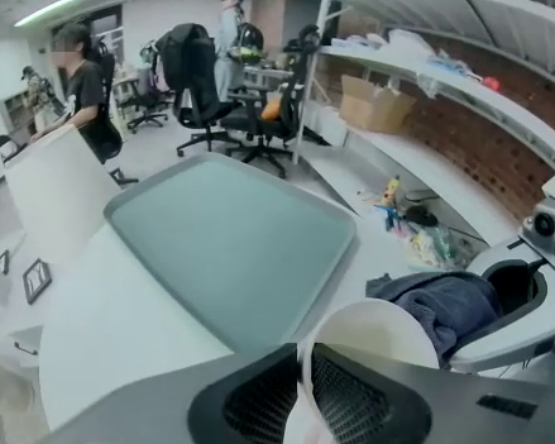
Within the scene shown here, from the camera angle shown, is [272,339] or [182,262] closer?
[272,339]

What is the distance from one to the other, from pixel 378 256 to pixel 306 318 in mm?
142

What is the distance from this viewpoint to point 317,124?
233.7 centimetres

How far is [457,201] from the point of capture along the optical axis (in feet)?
1.97

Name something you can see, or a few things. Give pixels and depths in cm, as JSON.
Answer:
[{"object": "mug", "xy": [386, 328], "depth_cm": 10.7}]

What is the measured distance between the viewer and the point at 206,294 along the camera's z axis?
7.33 inches

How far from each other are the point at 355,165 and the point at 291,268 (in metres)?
1.70

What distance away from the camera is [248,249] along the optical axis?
23.4cm

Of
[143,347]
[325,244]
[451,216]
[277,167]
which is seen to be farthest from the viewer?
[277,167]

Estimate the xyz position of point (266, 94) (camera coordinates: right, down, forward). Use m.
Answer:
(-0.122, -1.152, 1.609)

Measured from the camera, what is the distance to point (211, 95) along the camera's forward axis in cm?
138.6

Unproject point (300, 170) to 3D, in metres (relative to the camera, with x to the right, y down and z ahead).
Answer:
(0.206, -0.488, 1.775)

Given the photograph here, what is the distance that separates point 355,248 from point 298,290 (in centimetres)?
10.8

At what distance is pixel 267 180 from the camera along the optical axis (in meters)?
0.34

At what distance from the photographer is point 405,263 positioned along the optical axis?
23.7 cm

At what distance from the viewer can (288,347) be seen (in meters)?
0.09

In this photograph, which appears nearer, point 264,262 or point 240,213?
point 264,262

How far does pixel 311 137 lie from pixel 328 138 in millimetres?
232
